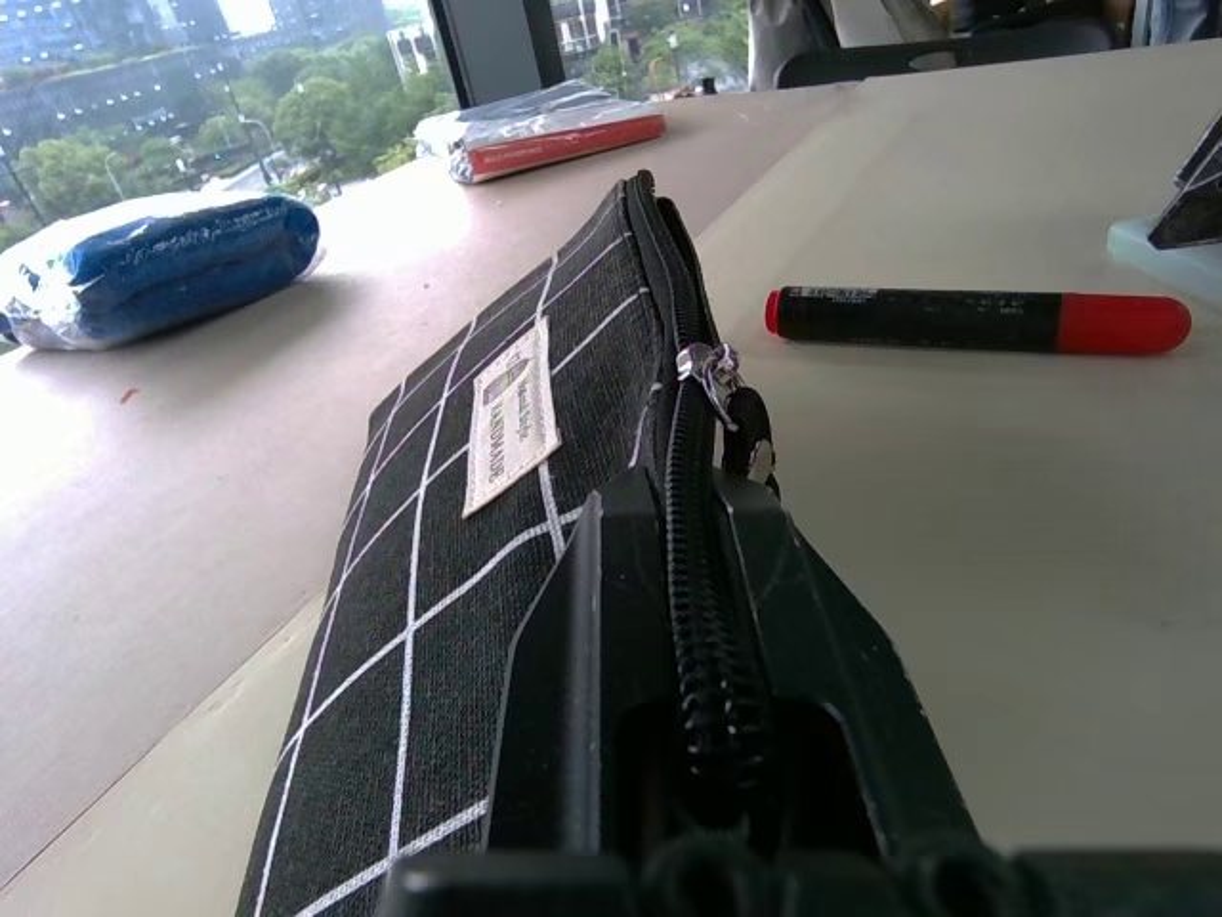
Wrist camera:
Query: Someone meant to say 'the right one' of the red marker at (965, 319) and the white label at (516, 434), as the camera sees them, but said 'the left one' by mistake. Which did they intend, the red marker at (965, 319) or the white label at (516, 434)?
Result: the red marker
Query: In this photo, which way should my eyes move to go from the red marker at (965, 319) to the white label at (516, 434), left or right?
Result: left
